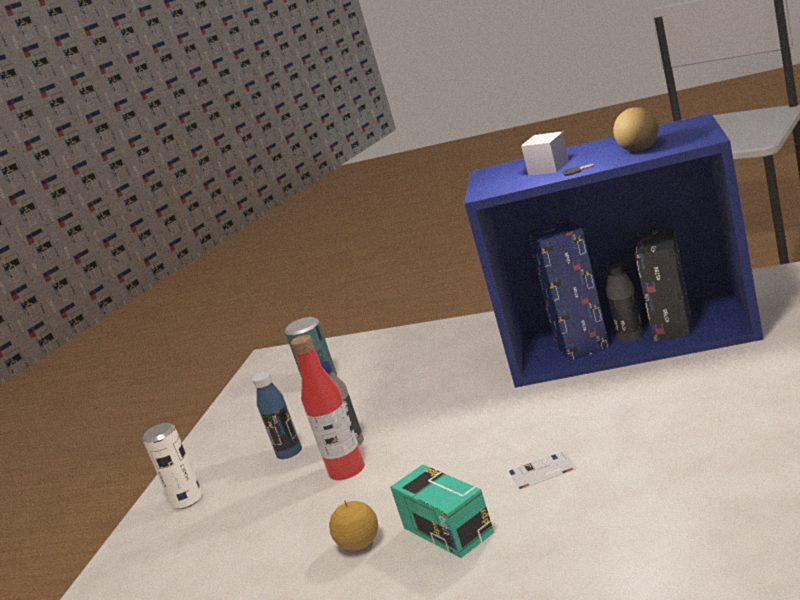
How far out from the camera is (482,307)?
364.2 centimetres

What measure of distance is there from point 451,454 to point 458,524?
257mm

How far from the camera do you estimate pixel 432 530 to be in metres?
1.31

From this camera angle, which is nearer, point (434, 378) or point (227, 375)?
point (434, 378)

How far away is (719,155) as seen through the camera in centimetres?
150.2

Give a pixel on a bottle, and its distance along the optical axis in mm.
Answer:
(327,414), 1507 mm

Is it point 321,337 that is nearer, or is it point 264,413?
point 264,413

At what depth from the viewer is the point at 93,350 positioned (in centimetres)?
443.5

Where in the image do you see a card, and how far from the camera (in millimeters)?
[542,469], 1418 millimeters

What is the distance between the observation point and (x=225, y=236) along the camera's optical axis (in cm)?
551.3

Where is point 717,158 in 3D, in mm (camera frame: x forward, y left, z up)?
(1536, -484, 216)

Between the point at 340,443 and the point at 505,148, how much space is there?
4267mm

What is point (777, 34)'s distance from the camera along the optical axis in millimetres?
3156

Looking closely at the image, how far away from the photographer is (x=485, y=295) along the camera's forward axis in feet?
12.26

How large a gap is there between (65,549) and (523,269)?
5.919 ft

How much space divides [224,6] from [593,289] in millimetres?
4432

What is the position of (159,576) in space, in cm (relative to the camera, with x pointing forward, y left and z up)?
(144.7, 34.6, -39.8)

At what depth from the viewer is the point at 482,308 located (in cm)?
363.4

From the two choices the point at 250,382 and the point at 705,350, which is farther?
the point at 250,382
